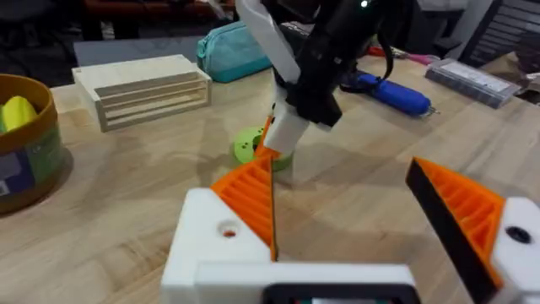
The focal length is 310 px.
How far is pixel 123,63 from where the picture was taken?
approx. 511 mm
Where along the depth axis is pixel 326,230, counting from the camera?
approx. 364 mm
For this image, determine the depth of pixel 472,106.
approx. 715 mm
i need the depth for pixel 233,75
approx. 632 mm
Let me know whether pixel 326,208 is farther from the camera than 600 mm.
no
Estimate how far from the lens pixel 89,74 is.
approx. 467 mm
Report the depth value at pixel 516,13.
approx. 1702 mm
